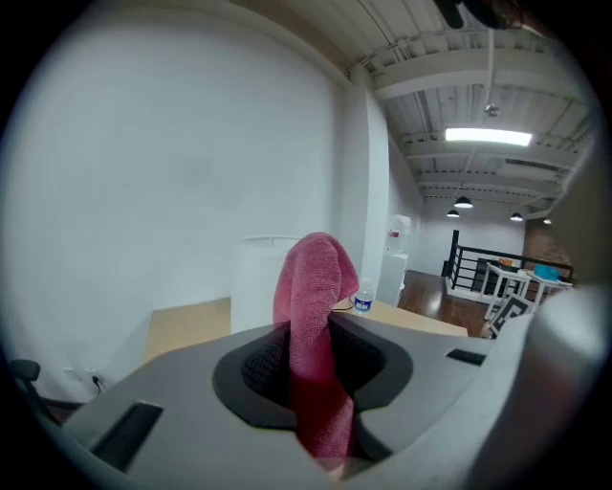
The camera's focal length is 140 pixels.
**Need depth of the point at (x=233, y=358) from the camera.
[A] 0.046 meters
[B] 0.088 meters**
A

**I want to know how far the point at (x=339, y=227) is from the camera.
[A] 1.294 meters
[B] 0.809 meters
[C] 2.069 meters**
A

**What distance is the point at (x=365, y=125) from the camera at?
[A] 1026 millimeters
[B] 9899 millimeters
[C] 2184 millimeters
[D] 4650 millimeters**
A

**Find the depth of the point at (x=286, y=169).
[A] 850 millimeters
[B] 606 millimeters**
A

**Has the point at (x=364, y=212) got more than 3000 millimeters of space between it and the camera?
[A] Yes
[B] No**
B

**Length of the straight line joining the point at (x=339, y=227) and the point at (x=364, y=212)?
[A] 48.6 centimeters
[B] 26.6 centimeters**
B

